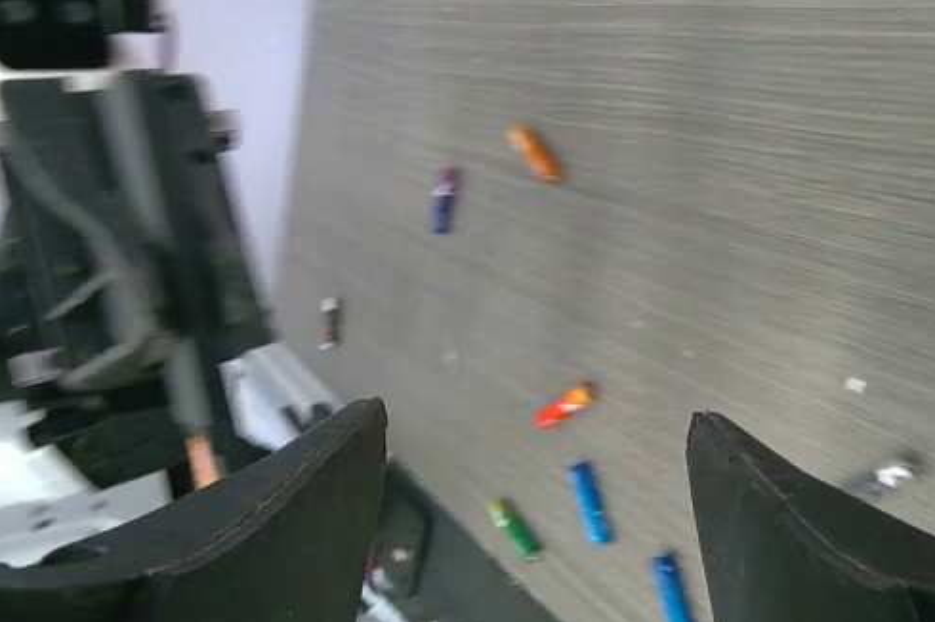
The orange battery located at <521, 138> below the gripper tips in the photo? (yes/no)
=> no
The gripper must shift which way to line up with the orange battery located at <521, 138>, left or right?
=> left
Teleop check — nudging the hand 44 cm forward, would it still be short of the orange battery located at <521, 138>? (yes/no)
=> no
